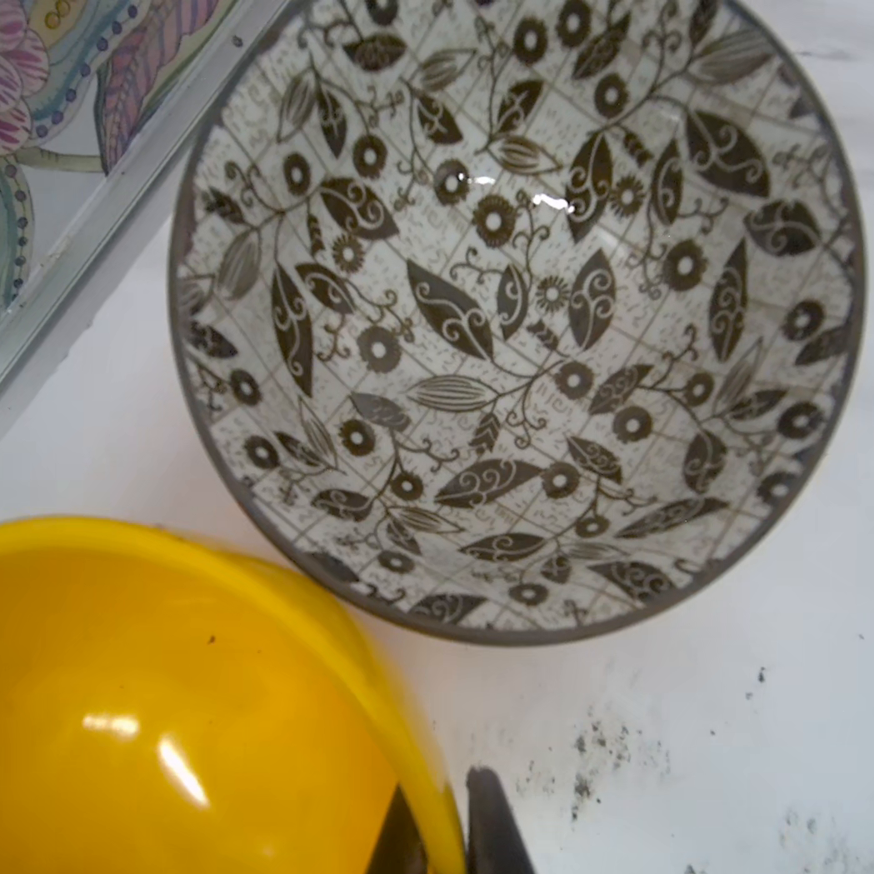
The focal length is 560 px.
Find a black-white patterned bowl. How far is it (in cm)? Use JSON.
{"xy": [520, 227], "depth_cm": 13.8}
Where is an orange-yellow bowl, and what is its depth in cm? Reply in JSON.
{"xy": [98, 741], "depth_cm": 11.9}
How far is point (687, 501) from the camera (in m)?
0.106
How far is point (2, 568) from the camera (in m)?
0.085
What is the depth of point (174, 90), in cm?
21.5
